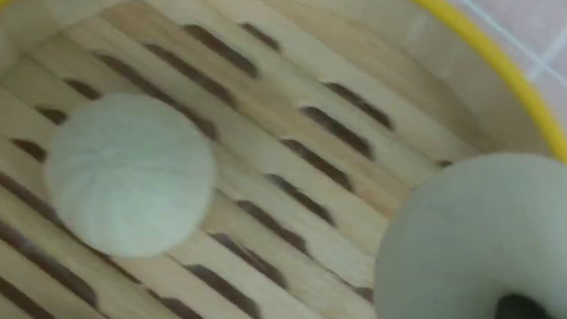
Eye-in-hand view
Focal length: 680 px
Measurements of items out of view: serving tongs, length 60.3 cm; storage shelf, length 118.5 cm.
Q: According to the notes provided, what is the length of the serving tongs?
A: 60.3 cm
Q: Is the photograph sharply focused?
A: No, the photograph is somewhat blurry and lacks fine detail.
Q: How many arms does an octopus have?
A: Eight arms
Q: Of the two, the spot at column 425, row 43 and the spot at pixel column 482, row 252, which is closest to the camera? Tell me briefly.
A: The spot at pixel column 482, row 252.
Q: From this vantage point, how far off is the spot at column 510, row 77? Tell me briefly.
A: The depth is 21.8 cm.
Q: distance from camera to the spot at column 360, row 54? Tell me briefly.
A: Maybe 25.2 cm.
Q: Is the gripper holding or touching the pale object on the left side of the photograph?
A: No, nothing is seen holding or touching that object.
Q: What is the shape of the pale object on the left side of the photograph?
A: It is round, with faint pleats radiating across its surface.
